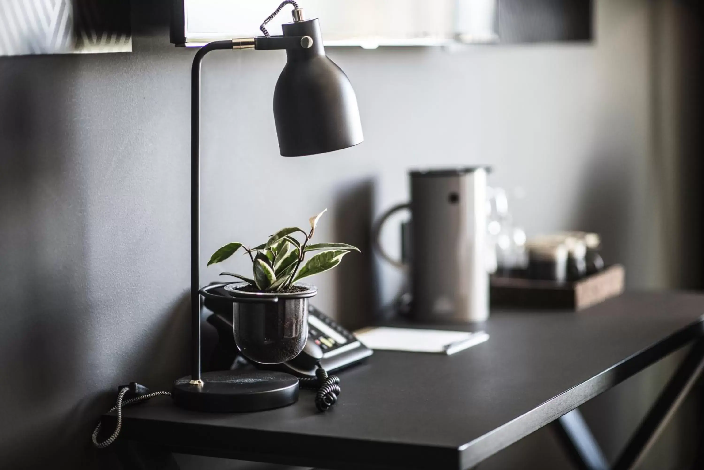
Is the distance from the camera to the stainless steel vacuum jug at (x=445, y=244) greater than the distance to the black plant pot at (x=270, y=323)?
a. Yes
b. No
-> a.
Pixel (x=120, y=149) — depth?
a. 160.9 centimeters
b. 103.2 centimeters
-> a.
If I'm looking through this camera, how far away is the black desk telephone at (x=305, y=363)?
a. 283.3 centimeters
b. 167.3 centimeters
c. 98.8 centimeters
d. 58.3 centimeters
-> b.
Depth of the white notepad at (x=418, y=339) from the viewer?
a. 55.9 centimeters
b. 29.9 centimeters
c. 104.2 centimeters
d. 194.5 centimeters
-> d.
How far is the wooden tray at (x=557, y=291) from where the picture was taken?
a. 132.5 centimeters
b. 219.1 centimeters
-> b.
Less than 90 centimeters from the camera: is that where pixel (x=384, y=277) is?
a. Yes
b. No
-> b.
